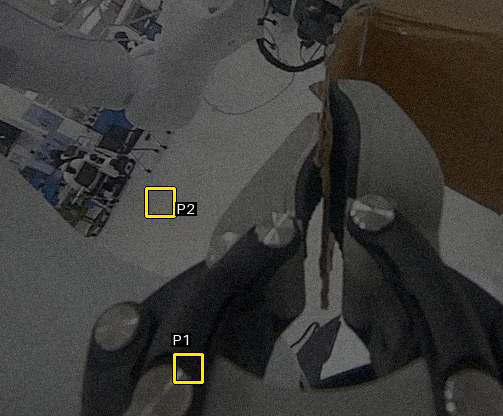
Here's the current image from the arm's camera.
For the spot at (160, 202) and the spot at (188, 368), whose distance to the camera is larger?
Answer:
The spot at (160, 202).
